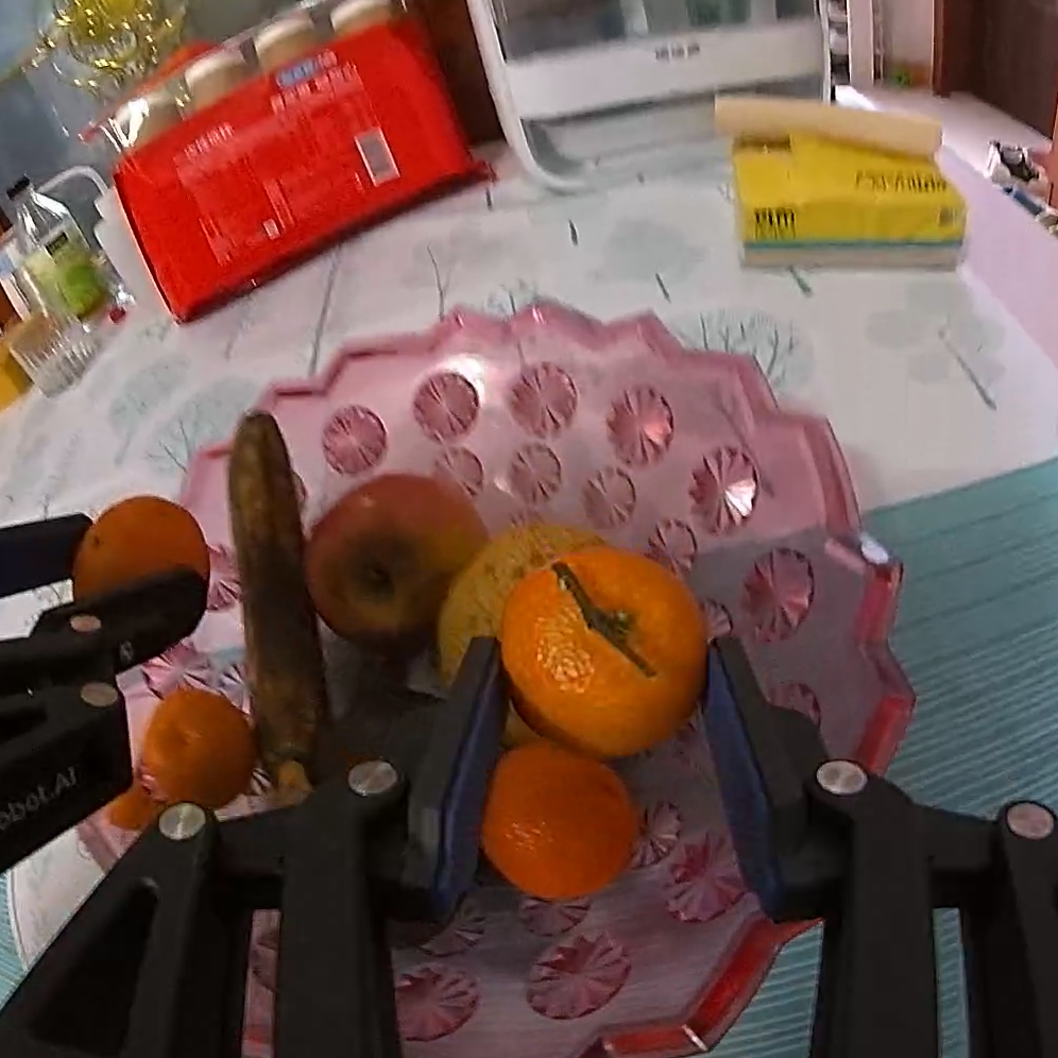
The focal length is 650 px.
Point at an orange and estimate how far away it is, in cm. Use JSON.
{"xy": [603, 637], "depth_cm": 10.3}
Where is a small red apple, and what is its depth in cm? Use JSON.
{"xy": [386, 551], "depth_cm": 20.5}
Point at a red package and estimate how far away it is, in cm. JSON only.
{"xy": [344, 134], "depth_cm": 42.9}
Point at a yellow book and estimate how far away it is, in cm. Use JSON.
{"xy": [816, 202], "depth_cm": 31.9}
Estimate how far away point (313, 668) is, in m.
0.20
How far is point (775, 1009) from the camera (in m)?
0.14
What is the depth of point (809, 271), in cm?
35.4
